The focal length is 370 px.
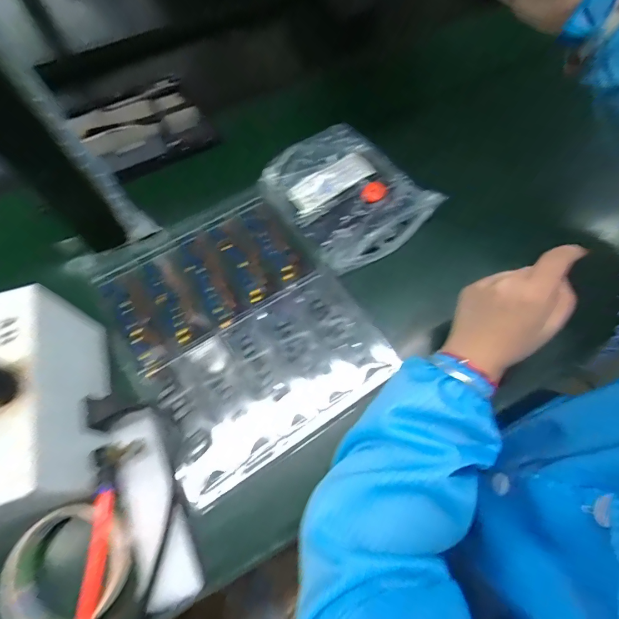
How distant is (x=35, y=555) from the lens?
306 millimetres

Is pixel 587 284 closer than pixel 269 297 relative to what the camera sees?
No

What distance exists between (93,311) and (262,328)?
0.18m

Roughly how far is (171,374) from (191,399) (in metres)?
0.03

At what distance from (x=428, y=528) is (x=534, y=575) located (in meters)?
0.07

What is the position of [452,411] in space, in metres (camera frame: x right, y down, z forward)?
(0.105, 0.075, 0.276)

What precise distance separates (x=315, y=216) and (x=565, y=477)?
329 millimetres

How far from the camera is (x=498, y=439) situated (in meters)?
0.30

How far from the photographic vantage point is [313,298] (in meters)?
0.39

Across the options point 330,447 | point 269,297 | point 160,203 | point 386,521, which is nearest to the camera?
point 386,521

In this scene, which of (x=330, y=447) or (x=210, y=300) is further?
(x=210, y=300)

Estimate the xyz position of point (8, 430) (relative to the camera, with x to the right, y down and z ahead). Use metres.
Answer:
(-0.200, 0.080, 0.248)

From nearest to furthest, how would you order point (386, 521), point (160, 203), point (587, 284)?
point (386, 521)
point (587, 284)
point (160, 203)

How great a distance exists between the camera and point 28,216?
43.6cm

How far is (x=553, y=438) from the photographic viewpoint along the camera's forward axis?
319 millimetres

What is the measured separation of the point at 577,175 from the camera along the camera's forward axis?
49.1 centimetres

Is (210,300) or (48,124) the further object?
(210,300)

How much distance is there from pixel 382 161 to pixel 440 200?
9.8 centimetres

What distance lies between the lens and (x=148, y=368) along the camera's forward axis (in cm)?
36.3

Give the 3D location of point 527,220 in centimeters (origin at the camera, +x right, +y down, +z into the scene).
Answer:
(35.1, -14.4, 60.2)

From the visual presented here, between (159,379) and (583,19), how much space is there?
48.0 cm

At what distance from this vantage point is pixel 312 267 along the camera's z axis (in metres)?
0.40

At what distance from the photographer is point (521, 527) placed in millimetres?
284
